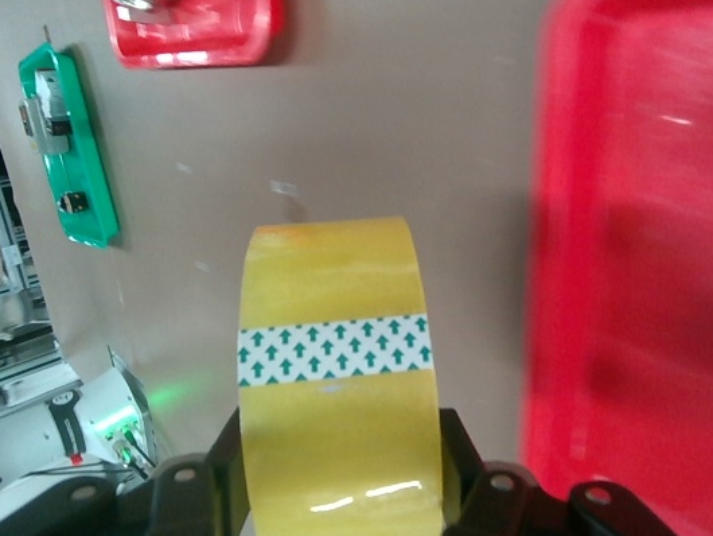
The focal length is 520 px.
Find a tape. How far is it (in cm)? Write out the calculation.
Position in the image: (338, 389)
Edges: (239, 398), (436, 385)
Size in pixels = √((436 − 239)² + (398 − 385)²) = 197 px
True size ≈ 5.0 cm
Depth = focal length × true size ÷ size in pixels = 520 × 5.0 ÷ 197 = 13.2 cm
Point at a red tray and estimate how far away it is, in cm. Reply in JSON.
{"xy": [681, 253], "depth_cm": 25.5}
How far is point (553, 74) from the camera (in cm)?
24.8
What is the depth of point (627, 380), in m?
0.293
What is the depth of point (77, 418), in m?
1.021
